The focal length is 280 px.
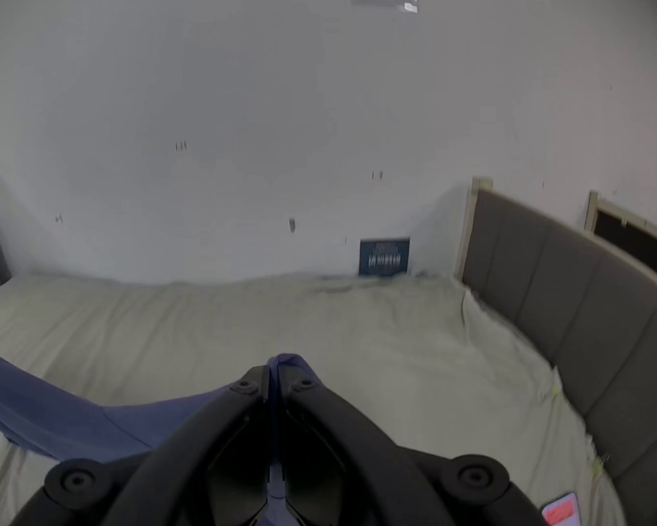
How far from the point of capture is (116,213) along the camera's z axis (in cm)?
77.2

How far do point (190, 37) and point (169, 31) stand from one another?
0.083m

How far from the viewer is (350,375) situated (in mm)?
520

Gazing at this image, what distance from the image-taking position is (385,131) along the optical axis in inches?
30.31

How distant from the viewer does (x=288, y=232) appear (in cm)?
87.4

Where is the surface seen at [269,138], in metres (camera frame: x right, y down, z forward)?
(-0.164, -0.366, 0.744)

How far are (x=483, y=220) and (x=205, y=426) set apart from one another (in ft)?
2.851

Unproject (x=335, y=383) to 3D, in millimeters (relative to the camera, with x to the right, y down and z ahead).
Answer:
(19, 230, 503)

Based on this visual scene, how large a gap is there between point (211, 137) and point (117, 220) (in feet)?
1.555

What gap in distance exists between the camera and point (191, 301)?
74.9cm

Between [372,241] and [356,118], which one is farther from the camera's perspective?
[372,241]

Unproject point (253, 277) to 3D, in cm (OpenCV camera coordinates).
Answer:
(-25.4, 5.2, 92.2)

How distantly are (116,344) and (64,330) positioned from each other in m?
0.218

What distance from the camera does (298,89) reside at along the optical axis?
0.692 m

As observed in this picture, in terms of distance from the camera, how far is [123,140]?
674 millimetres

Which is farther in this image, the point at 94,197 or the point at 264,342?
the point at 94,197

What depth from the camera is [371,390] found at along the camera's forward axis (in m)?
0.485

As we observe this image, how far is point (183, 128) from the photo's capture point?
2.277 ft

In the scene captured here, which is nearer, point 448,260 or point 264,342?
point 264,342

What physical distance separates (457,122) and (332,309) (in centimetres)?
70.8

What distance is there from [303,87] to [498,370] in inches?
33.90
